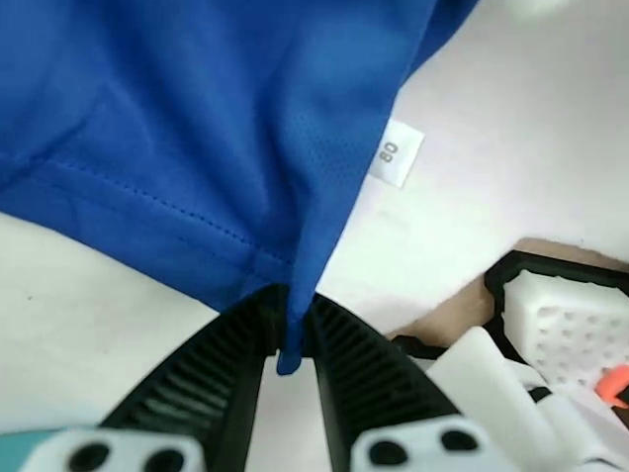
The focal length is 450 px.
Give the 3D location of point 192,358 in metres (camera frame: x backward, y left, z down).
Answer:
(-0.097, 0.026, 0.027)

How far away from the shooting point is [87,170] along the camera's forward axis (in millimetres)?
124

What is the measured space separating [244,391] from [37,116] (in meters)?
0.087

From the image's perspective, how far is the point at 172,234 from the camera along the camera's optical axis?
0.133 meters

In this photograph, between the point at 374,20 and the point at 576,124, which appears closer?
the point at 374,20

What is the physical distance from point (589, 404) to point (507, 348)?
38 millimetres

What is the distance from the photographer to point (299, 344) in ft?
0.422

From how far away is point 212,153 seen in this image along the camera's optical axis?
0.401 ft

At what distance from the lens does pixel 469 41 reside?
4.87 inches

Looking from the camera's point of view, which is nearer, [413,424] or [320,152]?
[413,424]

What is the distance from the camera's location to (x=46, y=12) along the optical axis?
10.6 centimetres

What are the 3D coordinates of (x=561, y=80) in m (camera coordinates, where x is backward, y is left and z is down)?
(-0.133, -0.073, -0.046)

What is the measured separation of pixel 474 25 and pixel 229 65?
6.7cm

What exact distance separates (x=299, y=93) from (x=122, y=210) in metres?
0.061

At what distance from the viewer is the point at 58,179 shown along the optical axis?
12.3 cm

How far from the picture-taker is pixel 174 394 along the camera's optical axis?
8.8cm

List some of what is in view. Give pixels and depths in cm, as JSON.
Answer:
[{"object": "small white label", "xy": [397, 151], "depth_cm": 13.7}]

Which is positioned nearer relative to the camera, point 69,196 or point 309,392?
point 69,196
